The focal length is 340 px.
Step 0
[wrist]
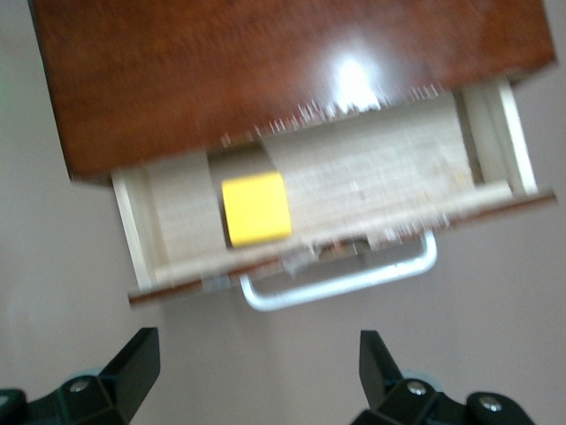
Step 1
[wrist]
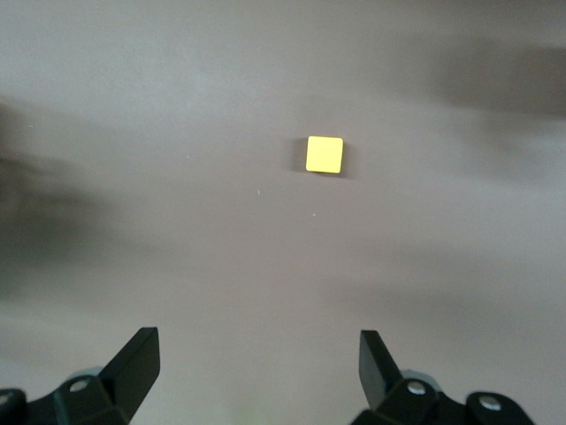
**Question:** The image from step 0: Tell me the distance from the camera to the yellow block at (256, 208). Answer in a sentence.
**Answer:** I'd estimate 33.0 cm.

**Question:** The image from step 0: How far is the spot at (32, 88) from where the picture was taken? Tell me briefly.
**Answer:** About 45.1 cm.

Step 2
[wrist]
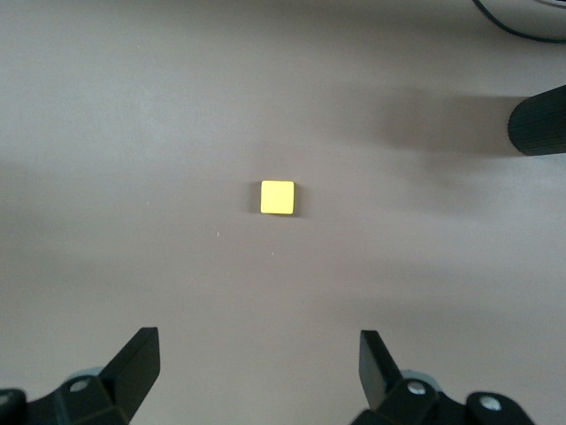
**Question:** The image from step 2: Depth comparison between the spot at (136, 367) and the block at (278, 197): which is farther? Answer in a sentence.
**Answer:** The block at (278, 197) sits farther back.

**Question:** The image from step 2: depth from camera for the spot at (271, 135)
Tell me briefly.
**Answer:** About 56.6 cm.

